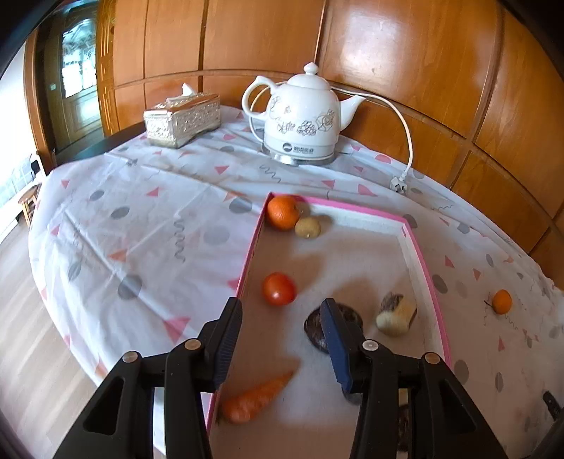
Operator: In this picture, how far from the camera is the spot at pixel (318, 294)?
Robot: 19.4 cm
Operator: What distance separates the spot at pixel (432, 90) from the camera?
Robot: 27.4 cm
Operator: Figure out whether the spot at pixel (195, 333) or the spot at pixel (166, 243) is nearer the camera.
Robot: the spot at pixel (195, 333)
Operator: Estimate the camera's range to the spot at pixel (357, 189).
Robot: 31.4 cm
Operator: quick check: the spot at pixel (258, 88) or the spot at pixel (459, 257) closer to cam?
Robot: the spot at pixel (459, 257)
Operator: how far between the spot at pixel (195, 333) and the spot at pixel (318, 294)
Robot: 11.4 cm
